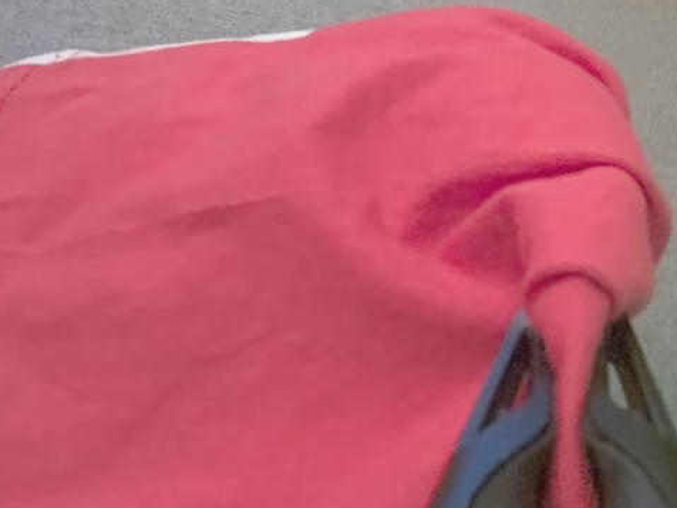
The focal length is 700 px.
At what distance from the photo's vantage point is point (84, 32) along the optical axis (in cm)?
30.1

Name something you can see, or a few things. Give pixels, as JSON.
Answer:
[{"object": "garment", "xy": [188, 318]}]

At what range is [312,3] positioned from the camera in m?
0.323

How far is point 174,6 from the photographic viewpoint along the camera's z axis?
0.317 meters

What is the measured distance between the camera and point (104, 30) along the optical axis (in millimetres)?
302

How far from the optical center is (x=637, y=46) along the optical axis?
32.9 centimetres

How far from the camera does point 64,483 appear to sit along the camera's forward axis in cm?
16.5
